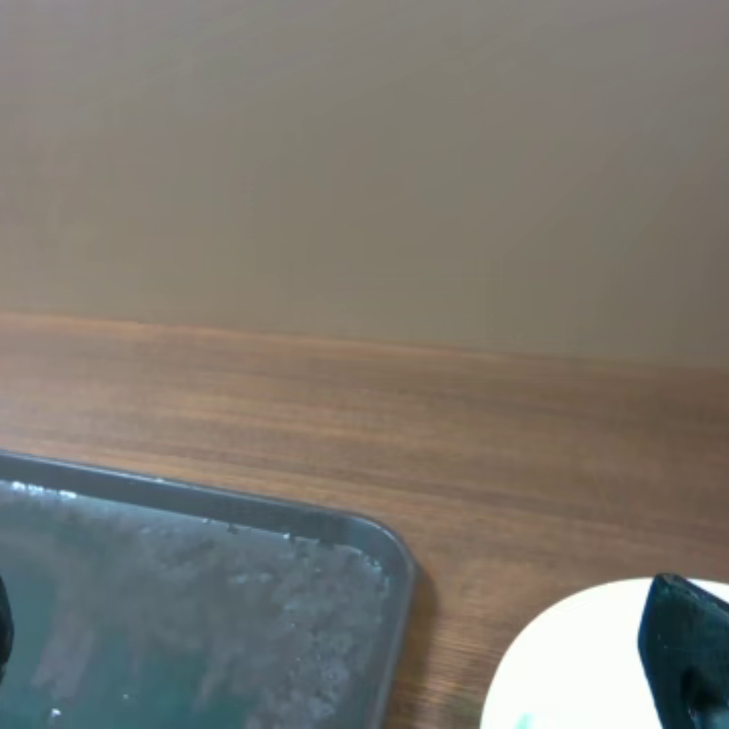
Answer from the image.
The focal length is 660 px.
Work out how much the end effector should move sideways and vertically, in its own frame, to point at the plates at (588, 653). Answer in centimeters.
Go 11.5 cm to the right and 16.5 cm down.
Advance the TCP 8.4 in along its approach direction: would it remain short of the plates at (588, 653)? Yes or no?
no
